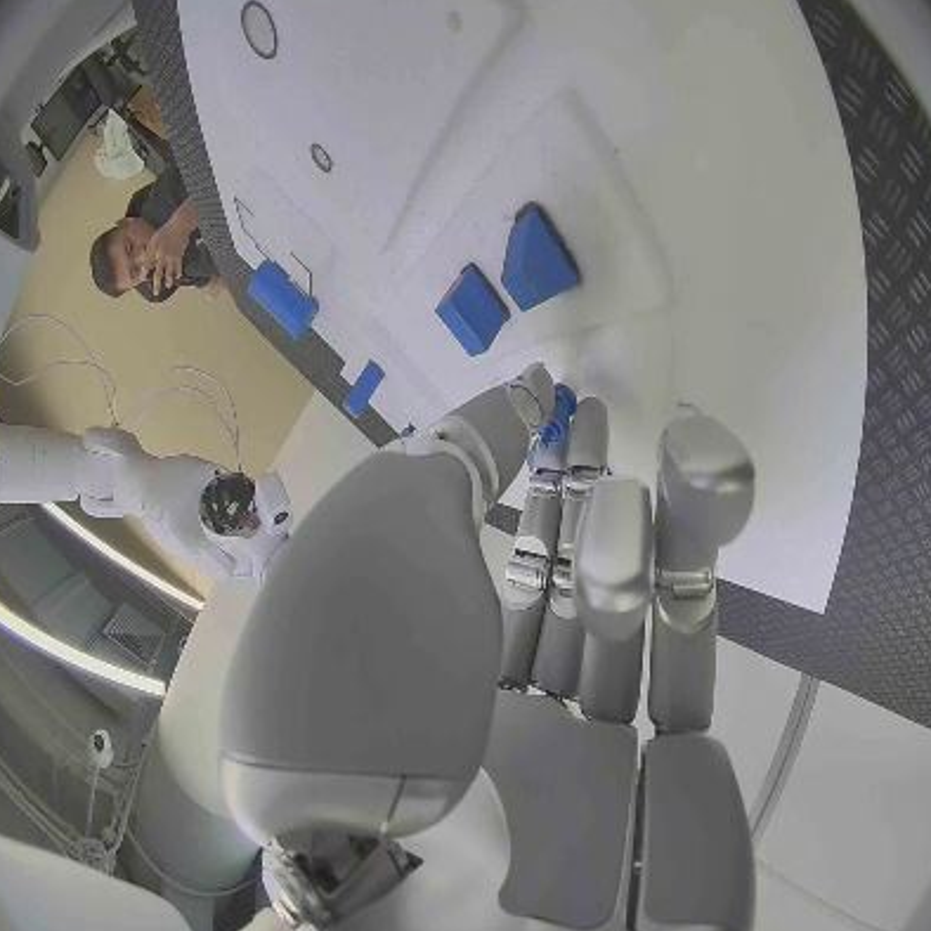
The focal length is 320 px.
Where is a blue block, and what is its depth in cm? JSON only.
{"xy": [539, 265], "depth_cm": 7.7}
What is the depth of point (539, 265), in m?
0.08
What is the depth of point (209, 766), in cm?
102.1
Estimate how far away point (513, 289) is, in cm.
8.0
